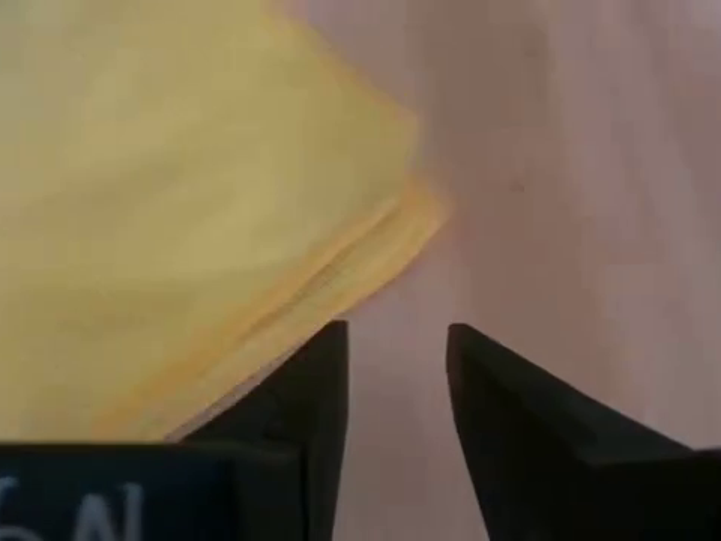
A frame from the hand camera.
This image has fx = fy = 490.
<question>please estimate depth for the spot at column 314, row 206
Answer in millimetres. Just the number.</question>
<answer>148</answer>
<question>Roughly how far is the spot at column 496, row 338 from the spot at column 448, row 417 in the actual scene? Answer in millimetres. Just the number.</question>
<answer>27</answer>
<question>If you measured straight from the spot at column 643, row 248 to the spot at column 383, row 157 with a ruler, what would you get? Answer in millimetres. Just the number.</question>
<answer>91</answer>
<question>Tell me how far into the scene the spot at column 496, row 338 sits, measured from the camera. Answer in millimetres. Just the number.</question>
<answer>144</answer>
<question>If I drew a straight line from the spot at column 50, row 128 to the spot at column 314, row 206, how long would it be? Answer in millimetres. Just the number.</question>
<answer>80</answer>
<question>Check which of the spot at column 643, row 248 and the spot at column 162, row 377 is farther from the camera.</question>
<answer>spot at column 643, row 248</answer>
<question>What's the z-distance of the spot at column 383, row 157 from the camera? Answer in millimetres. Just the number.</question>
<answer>157</answer>
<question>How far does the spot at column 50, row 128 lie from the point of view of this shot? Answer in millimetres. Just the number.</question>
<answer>141</answer>
